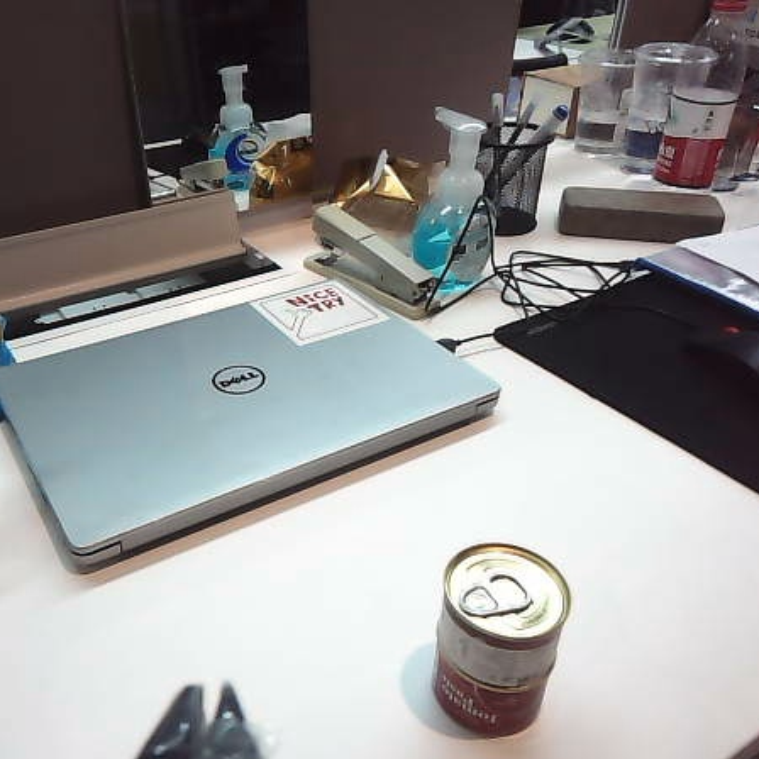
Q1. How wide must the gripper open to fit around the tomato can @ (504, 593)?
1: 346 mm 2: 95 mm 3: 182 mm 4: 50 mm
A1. 4

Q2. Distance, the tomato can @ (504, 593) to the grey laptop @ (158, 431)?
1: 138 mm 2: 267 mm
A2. 2

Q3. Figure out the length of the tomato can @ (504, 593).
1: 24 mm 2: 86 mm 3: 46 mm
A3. 2

